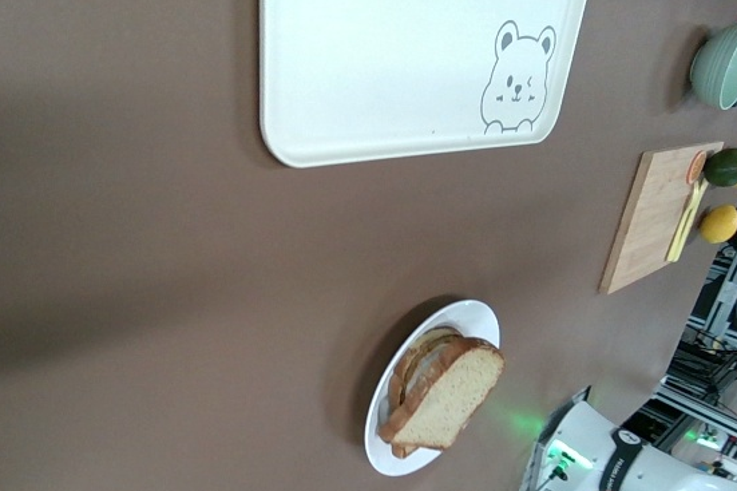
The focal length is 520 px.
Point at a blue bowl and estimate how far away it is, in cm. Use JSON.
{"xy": [722, 66], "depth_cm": 73.9}
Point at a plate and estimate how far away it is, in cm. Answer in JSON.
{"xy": [470, 317], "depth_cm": 59.1}
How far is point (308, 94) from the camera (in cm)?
37.2
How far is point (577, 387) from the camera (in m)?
1.038
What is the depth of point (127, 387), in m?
0.369
